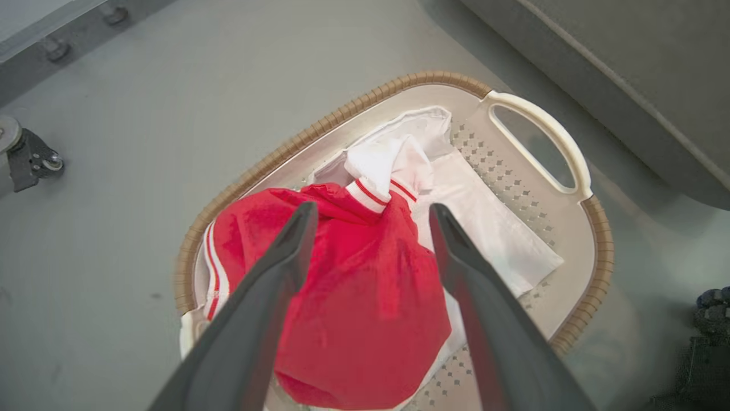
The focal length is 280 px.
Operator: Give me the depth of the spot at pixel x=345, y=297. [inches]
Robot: 7.1 in or so.
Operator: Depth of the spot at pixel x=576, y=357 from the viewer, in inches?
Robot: Depth: 12.9 in.
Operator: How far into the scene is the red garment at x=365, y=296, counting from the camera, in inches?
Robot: Somewhere near 7.1 in.
